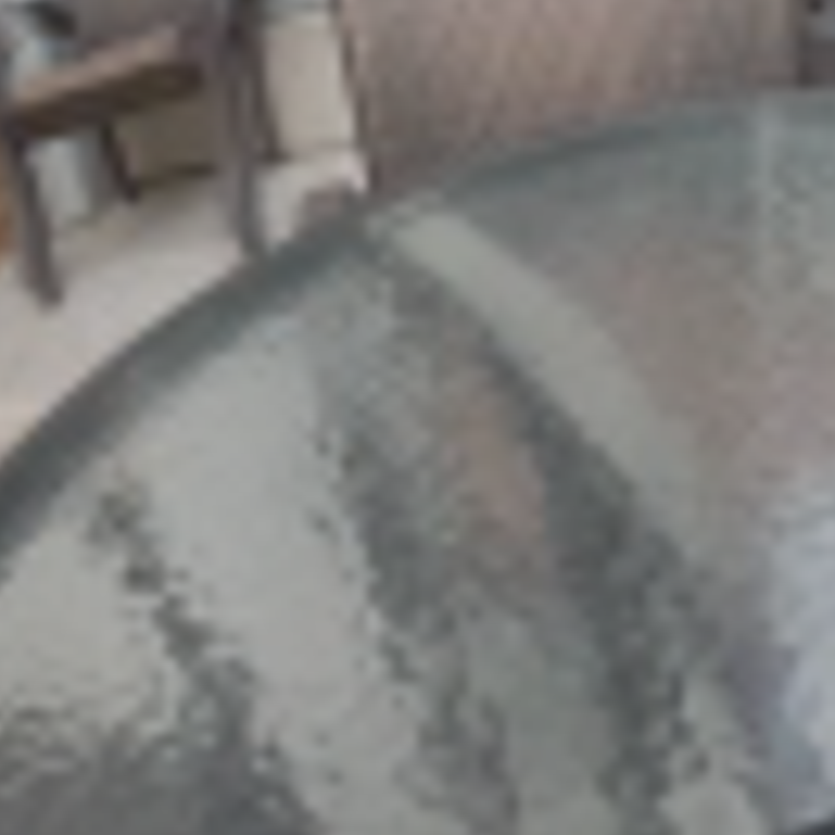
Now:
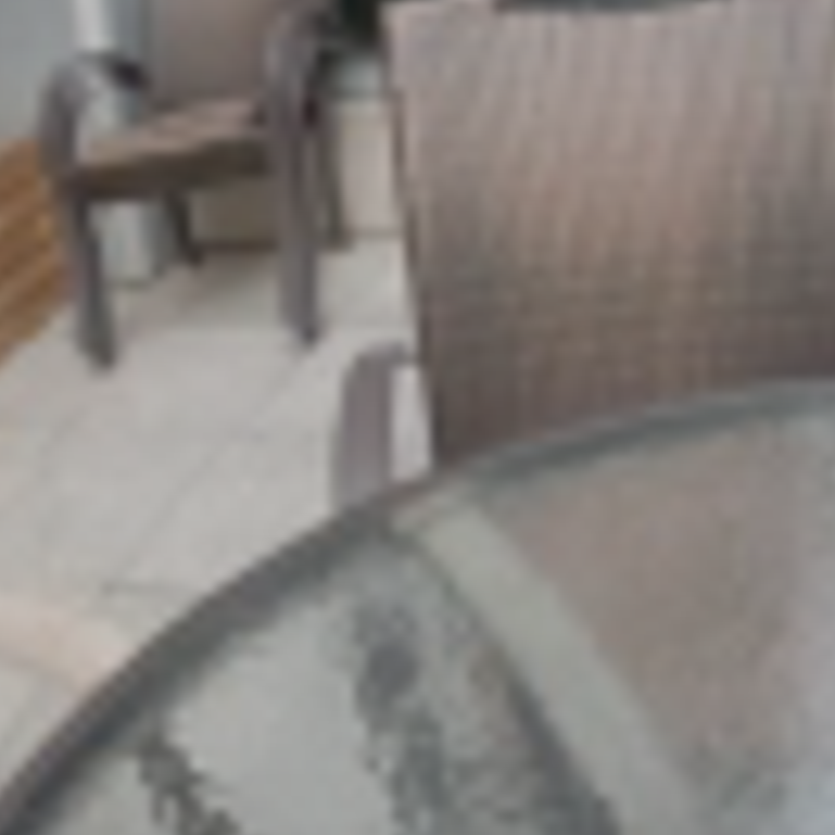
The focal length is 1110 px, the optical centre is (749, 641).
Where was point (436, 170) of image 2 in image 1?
[375, 17]
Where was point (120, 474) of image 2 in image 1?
hidden
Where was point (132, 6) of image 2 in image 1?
out of view
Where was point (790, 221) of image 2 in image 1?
[725, 43]
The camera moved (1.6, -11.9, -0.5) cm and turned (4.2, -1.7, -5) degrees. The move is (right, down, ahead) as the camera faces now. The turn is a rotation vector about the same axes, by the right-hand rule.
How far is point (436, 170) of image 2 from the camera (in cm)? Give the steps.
In image 1: (375, 17)
Lens distortion: too large to triangulate
Depth by eye ≈ 102.1 cm
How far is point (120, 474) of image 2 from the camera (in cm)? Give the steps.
In image 1: hidden, so can't triangulate
Depth by eye ≈ 189.2 cm
